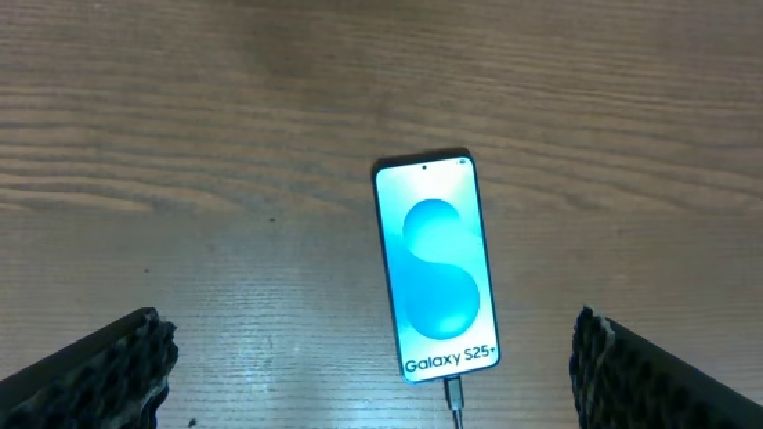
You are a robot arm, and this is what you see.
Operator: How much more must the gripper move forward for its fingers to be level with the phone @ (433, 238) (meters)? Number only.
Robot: 0.198
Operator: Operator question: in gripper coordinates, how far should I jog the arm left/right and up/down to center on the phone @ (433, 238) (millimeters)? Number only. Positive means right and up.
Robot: (40, -104)
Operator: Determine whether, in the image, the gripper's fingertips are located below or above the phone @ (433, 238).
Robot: below
